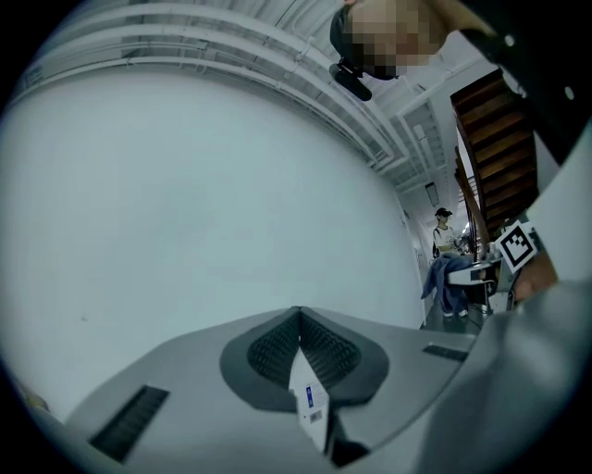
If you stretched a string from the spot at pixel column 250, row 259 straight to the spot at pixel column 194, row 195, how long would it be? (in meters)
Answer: 0.273
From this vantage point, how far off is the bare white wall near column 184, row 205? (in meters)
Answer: 0.354
